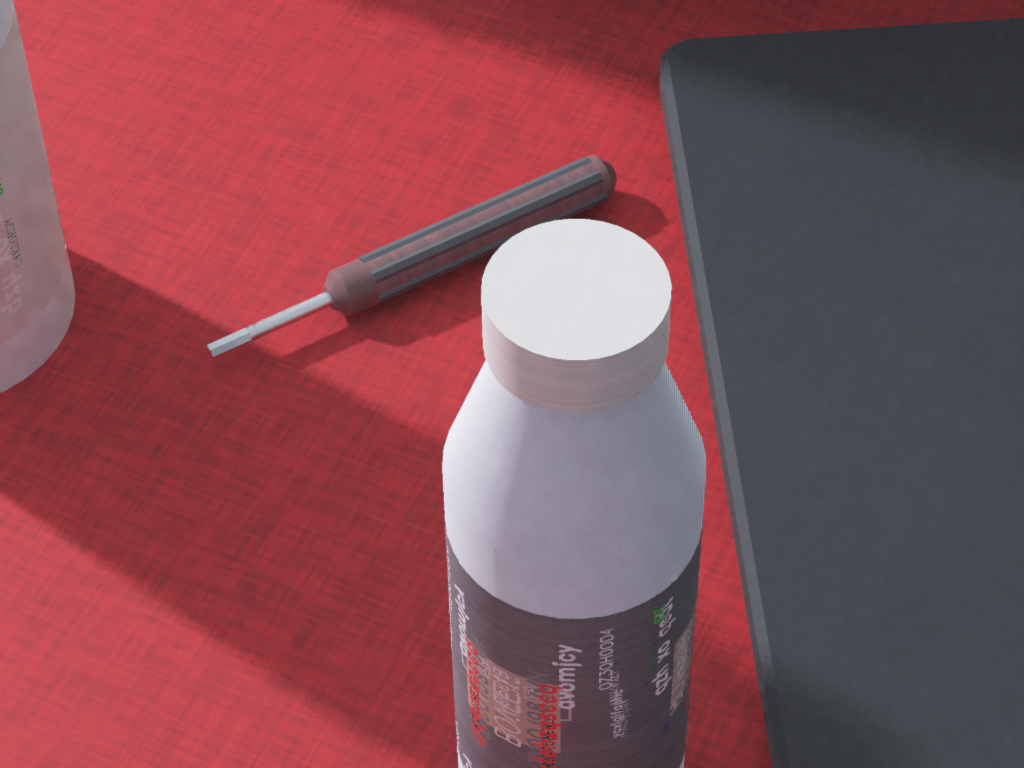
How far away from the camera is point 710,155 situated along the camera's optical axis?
60.5 cm

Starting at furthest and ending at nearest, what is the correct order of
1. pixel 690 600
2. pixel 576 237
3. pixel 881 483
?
pixel 881 483 > pixel 690 600 > pixel 576 237

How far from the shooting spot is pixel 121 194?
2.021 feet

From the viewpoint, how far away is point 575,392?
0.395m

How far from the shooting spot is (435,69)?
2.109 feet

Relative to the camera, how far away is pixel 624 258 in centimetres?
40.3

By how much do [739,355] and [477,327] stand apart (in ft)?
0.207

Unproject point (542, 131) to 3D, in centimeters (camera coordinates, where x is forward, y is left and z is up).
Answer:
(62.8, -0.8, 6.3)

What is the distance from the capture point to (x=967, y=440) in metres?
0.548

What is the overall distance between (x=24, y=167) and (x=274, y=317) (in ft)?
0.227

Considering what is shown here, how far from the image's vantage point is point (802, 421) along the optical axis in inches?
21.75

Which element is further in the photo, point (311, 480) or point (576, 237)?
point (311, 480)

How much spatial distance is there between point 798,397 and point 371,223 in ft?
0.386

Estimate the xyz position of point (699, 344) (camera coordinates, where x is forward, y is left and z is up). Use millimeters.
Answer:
(583, -43, 9)

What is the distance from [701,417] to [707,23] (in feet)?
0.431

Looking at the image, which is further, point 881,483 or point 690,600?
point 881,483

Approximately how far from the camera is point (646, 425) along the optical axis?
1.342 feet

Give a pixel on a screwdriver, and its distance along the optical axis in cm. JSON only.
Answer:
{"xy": [444, 246], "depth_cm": 58.8}
